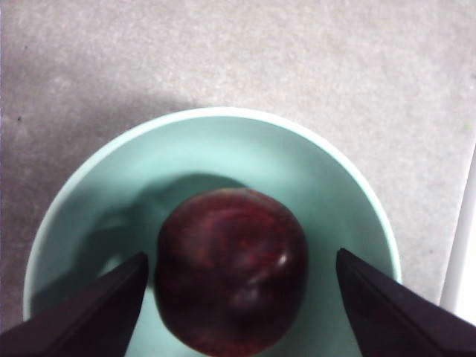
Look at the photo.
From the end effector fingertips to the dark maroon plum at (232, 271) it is 1.9 cm.
